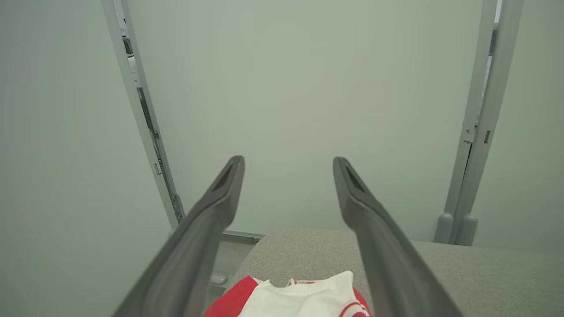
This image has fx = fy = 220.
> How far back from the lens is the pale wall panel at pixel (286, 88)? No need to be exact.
Estimated at 61cm.
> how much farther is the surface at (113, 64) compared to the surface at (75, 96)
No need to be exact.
It's 7cm farther away.
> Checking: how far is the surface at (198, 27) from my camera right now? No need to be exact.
Depth: 62cm.
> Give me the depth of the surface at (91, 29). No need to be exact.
Depth: 42cm.
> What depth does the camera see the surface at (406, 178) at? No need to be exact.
Close to 61cm.
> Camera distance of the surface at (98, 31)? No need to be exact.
44cm from the camera.
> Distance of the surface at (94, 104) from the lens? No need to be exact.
Approximately 44cm.
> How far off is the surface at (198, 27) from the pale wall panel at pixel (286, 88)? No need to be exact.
The distance is about 32cm.
